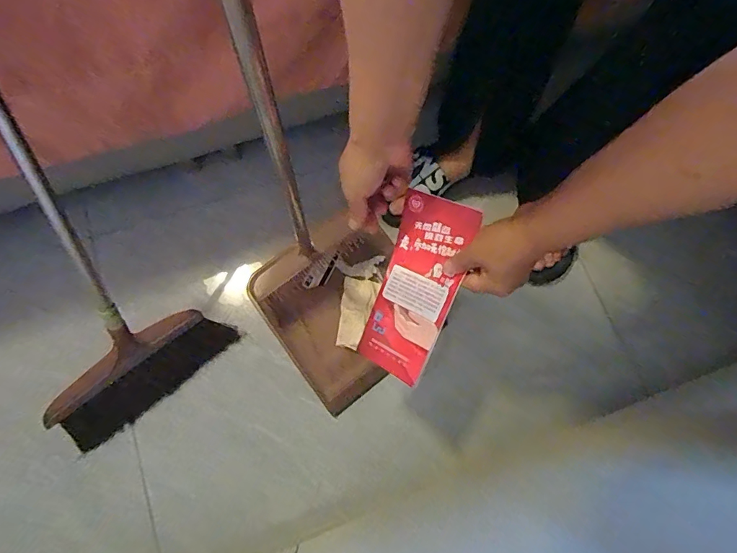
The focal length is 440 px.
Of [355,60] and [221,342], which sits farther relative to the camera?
[221,342]

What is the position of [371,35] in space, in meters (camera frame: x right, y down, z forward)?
(0.003, -0.189, 0.347)

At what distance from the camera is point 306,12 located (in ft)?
1.77

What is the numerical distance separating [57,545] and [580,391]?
0.85m

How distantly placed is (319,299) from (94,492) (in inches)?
17.59

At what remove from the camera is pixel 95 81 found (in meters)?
0.49

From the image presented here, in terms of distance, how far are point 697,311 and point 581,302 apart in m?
0.18

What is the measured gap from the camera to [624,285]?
846 mm

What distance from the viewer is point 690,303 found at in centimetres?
78.3

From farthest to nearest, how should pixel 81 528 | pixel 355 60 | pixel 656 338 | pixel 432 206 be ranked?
pixel 656 338
pixel 81 528
pixel 432 206
pixel 355 60

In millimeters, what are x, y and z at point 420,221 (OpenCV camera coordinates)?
(59, -62, 504)

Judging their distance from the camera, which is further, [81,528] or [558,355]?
[558,355]

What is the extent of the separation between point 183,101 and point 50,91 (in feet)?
0.49

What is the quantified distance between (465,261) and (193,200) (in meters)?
0.53

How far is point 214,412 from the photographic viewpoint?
2.375 ft

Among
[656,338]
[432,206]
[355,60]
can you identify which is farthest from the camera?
[656,338]

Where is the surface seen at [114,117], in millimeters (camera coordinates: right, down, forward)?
(-318, -199, 556)

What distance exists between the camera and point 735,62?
26.6 cm

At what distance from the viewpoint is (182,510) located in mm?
686

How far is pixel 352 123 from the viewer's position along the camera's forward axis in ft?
1.36

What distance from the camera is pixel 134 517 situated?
67.6 centimetres

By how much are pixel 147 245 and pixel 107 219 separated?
7.4 cm

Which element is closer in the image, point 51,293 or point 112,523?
point 112,523
